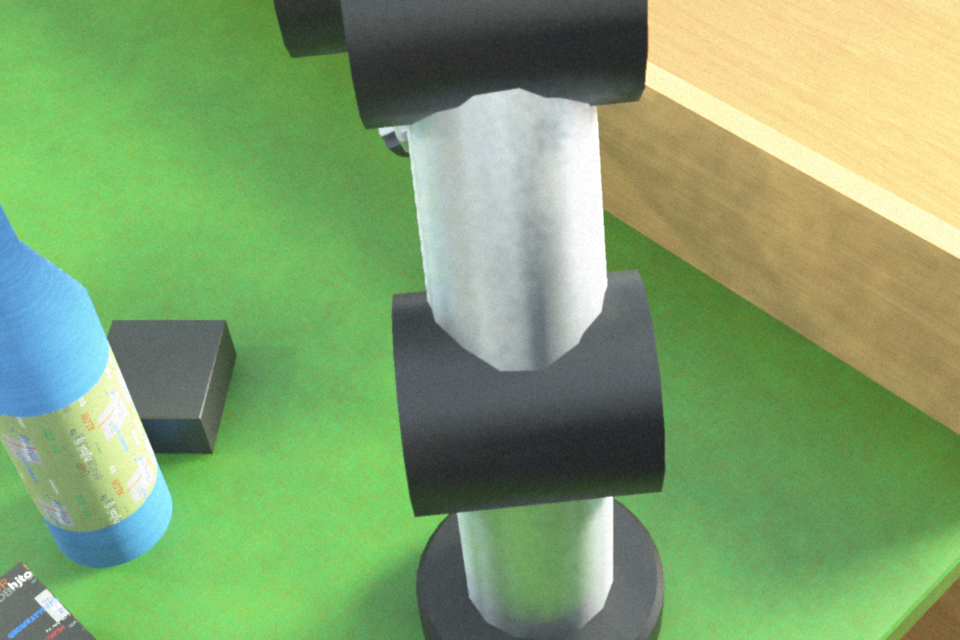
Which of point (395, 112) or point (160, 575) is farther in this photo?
point (160, 575)

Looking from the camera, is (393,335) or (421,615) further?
(421,615)

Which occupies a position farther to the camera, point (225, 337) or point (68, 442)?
point (225, 337)

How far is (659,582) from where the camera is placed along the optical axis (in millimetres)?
770

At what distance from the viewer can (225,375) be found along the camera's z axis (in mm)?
929

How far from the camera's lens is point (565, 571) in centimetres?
70.5

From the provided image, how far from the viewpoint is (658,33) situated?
2577mm

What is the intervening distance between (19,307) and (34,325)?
0.013 meters

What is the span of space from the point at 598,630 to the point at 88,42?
2.533ft

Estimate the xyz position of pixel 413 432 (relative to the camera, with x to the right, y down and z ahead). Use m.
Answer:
(-0.030, 0.050, 0.606)

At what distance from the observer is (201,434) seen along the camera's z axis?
88.4cm

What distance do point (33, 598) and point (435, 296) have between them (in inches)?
12.64

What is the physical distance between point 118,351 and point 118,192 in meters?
0.217

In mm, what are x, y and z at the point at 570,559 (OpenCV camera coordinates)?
(47, 124, 698)

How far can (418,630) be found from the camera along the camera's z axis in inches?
31.45

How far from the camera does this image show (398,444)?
89.4 centimetres

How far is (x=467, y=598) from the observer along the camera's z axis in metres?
0.771

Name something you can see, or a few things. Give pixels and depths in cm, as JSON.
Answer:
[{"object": "box", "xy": [176, 379], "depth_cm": 89.6}]
